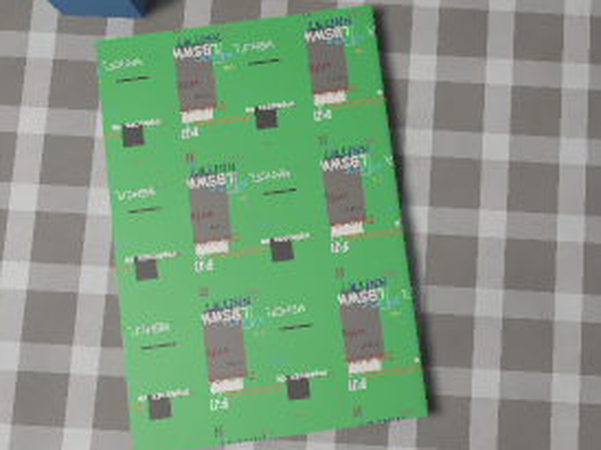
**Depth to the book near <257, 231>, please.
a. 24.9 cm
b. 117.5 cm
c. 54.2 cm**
c. 54.2 cm

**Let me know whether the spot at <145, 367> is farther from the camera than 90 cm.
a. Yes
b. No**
b. No

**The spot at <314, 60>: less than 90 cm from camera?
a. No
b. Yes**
b. Yes

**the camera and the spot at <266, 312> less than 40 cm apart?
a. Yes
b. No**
b. No

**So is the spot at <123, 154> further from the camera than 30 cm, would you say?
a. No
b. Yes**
b. Yes

